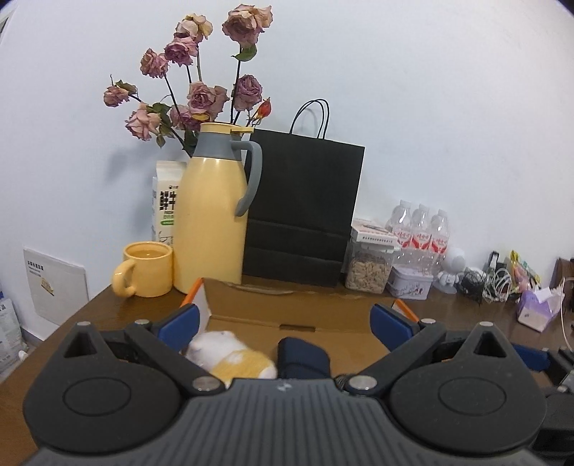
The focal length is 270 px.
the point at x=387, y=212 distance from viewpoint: 0.690 m
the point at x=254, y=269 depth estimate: 0.613 m
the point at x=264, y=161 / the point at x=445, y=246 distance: 0.537 m
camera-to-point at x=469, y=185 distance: 0.658 m
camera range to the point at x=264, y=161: 0.567 m
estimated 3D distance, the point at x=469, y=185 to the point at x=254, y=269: 0.670 m
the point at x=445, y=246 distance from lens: 0.656 m
